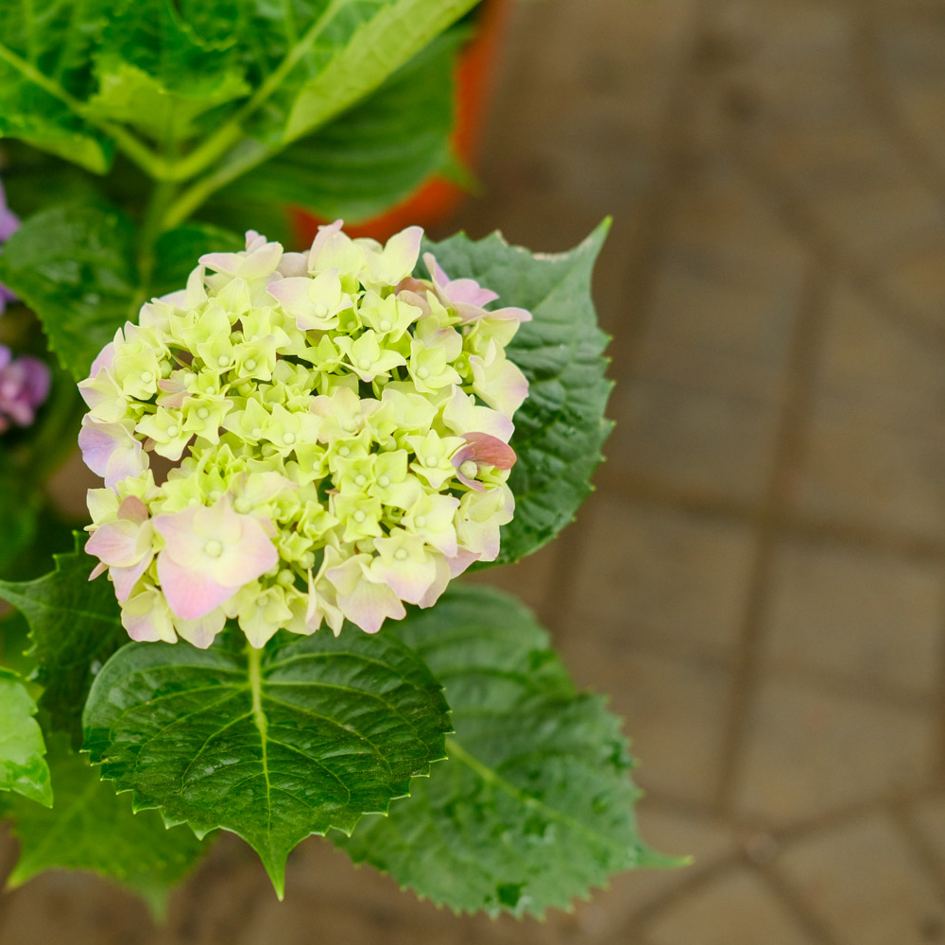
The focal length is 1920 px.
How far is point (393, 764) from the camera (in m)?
0.563
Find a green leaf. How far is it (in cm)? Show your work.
Pixel: (266, 734)
Endpoints: (88, 737), (448, 729)
Size in the image = √((448 - 88)² + (737 - 729)²) = 360 px
Physical size ≈ 10.7 cm
Depth = focal length · physical size / size in the image = 1920 · 10.7 / 360 = 57.1 cm
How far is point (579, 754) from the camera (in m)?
0.662
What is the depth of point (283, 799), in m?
0.558
